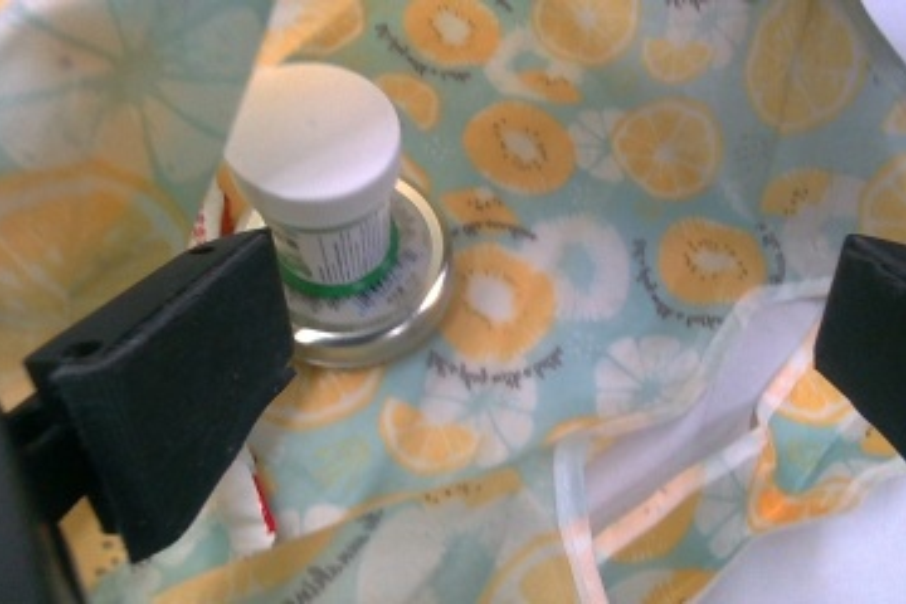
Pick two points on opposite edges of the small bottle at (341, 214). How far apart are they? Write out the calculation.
Real size ≈ 8.8 cm
Edge pixels: (287, 66), (394, 356)
Apparent size = sqrt((394 - 287)^2 + (356 - 66)^2) = 309 px
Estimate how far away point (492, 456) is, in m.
0.178
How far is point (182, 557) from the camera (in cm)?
14.4
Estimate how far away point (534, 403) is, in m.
0.189
